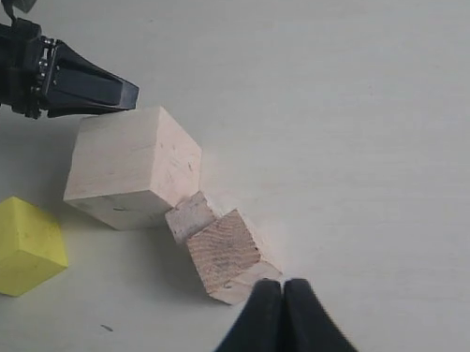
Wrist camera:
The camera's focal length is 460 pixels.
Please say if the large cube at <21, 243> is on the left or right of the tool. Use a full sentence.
The lateral correction needed for the large cube at <21, 243> is to the left.

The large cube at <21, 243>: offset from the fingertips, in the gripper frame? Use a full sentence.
You'd move 21.8 cm to the left, 11.3 cm down and 25.9 cm forward.

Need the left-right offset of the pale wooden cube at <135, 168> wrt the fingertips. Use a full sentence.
The left/right gap between the gripper fingers and the pale wooden cube at <135, 168> measures 11.1 cm to the left.

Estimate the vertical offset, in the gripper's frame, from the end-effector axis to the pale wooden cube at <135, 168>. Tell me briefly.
Shift 4.2 cm down.

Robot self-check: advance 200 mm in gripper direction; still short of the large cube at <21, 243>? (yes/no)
Yes.

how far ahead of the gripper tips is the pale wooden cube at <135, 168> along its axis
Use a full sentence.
In the pointing direction, the distance still to close between the jaws and the pale wooden cube at <135, 168> is 25.0 cm.

